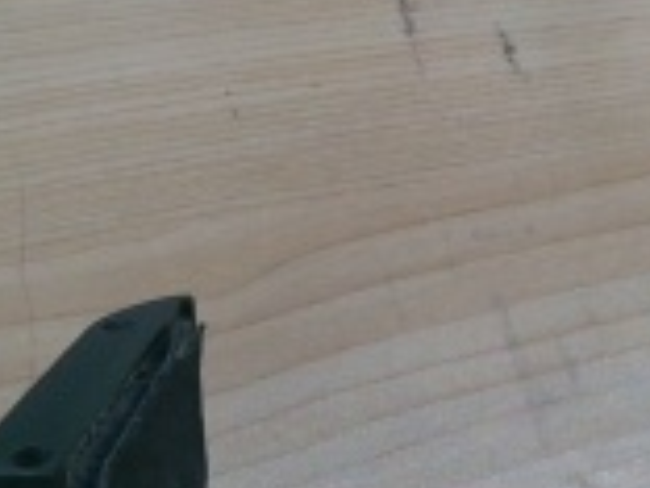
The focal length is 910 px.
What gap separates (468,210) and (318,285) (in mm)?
33

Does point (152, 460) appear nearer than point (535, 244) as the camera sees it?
Yes

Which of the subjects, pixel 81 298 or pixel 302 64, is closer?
pixel 81 298

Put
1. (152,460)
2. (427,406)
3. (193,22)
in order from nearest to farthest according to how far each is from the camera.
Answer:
(152,460)
(427,406)
(193,22)

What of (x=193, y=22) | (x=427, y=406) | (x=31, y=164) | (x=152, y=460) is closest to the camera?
(x=152, y=460)

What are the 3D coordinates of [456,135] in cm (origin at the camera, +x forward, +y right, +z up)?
(18.7, 2.7, 2.2)

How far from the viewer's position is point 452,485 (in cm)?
14.5

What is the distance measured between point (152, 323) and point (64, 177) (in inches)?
3.90

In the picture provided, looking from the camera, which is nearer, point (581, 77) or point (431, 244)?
point (431, 244)

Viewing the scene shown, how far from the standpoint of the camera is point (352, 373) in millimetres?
157

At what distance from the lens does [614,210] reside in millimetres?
175

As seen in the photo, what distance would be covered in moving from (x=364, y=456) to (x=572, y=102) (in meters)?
0.09

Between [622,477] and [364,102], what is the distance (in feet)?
0.30

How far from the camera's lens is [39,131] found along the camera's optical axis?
19.0 cm

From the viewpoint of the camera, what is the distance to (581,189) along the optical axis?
17.8cm

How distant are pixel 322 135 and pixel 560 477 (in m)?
0.08

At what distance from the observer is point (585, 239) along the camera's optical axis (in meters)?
0.17

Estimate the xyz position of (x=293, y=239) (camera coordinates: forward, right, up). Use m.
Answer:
(0.174, -0.006, 0.001)

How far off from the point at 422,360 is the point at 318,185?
43 millimetres

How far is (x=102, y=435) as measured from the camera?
0.247 ft

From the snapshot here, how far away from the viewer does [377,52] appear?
0.20m

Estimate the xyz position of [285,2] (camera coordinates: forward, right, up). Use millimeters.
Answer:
(210, -9, 54)

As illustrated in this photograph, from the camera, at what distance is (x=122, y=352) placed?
0.09m
